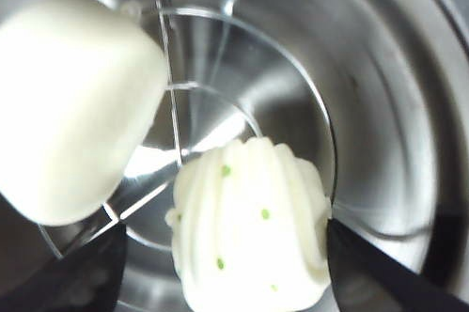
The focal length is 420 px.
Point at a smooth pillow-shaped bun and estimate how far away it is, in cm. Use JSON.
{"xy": [58, 106], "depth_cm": 10.5}
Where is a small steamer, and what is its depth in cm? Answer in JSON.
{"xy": [406, 97], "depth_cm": 16.7}
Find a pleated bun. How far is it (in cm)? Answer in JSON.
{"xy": [252, 238], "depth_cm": 11.9}
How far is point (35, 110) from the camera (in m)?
0.104
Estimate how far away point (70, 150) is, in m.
0.109
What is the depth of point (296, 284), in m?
0.118
